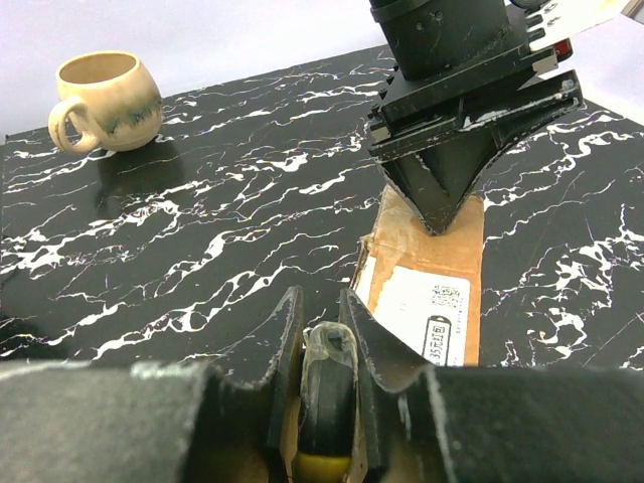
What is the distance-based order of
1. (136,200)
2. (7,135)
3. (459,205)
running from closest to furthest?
(459,205)
(136,200)
(7,135)

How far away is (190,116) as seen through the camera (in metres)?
0.520

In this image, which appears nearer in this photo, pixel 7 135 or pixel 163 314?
pixel 163 314

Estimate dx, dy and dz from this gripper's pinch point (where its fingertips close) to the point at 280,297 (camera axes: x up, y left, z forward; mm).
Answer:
(-22, 35, 168)

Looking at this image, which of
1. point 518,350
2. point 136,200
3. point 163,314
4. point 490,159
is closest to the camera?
point 490,159

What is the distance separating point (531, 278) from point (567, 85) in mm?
194

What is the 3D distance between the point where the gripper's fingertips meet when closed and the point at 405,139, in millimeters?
101

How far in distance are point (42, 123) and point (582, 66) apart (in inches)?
29.70

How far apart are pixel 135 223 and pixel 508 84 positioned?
338 mm

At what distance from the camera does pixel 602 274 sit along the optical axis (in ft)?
1.068

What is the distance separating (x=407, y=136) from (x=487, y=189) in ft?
0.773

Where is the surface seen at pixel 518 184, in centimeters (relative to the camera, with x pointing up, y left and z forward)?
(6.4, -20.1, 40.9)

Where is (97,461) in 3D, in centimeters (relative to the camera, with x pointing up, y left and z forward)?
(-1.6, 1.7, 3.0)

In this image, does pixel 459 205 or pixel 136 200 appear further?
pixel 136 200

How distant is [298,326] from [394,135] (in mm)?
137

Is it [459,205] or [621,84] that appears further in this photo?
[621,84]

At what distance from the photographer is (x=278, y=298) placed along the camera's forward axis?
0.316m

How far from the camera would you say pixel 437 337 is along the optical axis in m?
0.209

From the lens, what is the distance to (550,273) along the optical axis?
1.075 feet

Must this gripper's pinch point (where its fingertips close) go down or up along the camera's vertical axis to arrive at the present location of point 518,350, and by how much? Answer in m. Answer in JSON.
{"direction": "down", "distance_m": 0.056}

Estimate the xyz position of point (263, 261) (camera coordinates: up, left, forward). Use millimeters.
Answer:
(-13, 55, 343)

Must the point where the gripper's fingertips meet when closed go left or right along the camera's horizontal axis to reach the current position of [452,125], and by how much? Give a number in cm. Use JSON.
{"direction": "right", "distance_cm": 6.3}

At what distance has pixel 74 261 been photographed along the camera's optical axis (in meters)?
0.347

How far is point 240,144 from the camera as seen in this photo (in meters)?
0.471

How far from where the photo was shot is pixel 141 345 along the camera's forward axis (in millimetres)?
289

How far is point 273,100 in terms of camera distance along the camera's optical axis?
54.7 centimetres

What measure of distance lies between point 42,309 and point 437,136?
0.324 m
